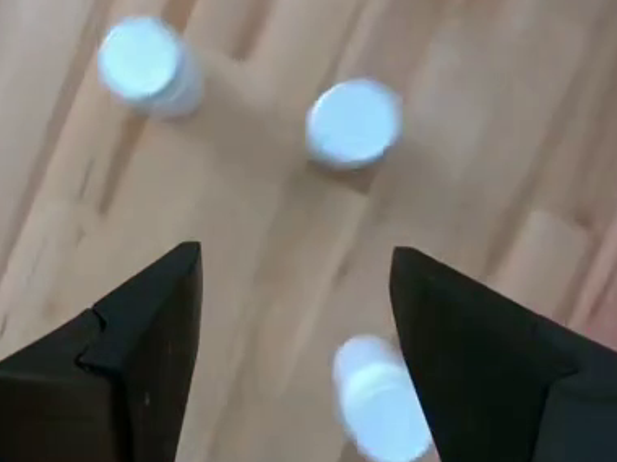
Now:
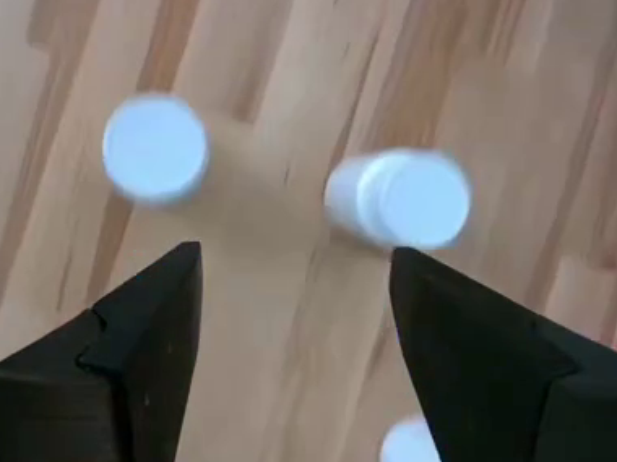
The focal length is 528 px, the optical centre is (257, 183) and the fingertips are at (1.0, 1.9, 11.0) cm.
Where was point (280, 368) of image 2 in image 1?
[253, 272]
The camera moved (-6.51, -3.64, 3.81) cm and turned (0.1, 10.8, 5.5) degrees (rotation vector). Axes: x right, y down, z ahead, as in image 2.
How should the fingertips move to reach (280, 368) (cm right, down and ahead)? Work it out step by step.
Match in image 1: (253, 272)
Lens distortion: small
Without the rotation = (253, 272) rotated by (-0.1, -10.8, -5.5) degrees = (161, 279)
Disparity in x = 161 − 280 = -119 px
Pixels from centre = 161 − 257 = -96 px
Depth = (focal length × move right − pixels from centre × move ahead) / disparity = (528 × (-6.51) − (-96) × 3.81) / (-119) = (-3437.28 − (-365.76)) / (-119) = -3071.52 / (-119) = 25.8 cm
Right of the camera = (x − centre x) × depth / focal length = (280 − 257) × 25.8 / 528 = 1.1 cm
Down from the camera = (y − centre y) × depth / focal length = (368 − 183) × 25.8 / 528 = 9.0 cm
Offset = (right, down, depth) − fingertips = (1.1, 9.0, 25.8) − (1.0, 1.9, 11.0) = (0.1, 7.1, 14.8) cm
Would the fingertips close on that exact spot? no
